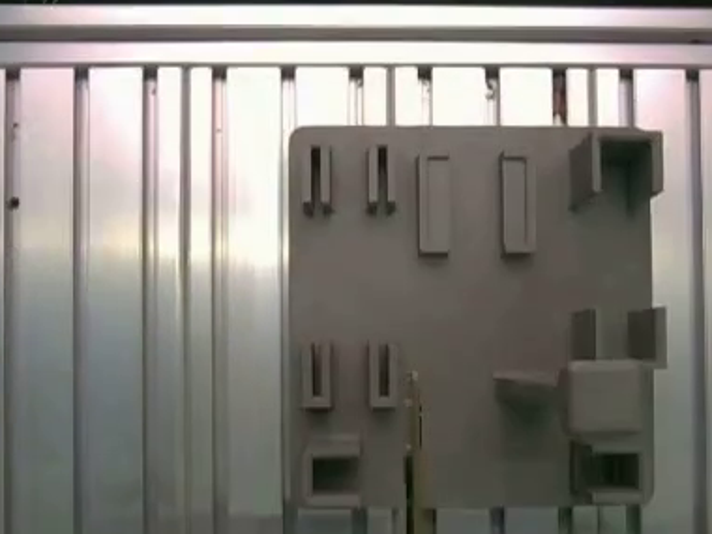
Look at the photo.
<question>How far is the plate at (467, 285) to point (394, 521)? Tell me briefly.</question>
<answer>Best guess: 14.2cm.</answer>
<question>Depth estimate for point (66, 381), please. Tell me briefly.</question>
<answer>42.3cm.</answer>
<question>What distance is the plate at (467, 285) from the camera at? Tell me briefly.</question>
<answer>Somewhere near 42.3cm.</answer>
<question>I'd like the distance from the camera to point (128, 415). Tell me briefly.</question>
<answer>42.0cm, roughly.</answer>
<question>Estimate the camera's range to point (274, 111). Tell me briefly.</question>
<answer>Looks like 44.4cm.</answer>
